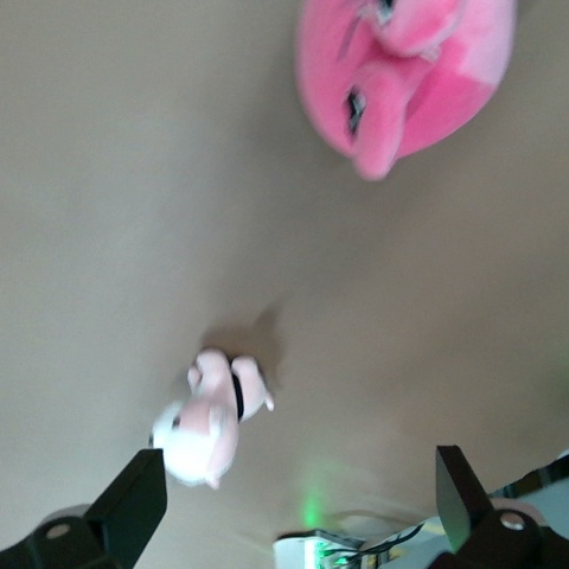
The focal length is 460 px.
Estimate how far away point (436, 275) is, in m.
0.583
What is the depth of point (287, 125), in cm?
44.9
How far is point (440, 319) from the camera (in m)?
0.638
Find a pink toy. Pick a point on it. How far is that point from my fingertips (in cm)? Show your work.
Where the fingertips would meet: at (301, 453), depth ≈ 16.4 cm
Pink toy: at (395, 74), depth ≈ 26.1 cm
Forward = object depth - fingertip depth = 26.1 - 16.4 = 9.7 cm
Right of the fingertips ≈ 4.7 cm
Down from the fingertips ≈ -18.1 cm
Straight-line distance = √(forward² + right² + down²) = √(9.7² + 4.7² + (-18.1)²) = 21.1 cm
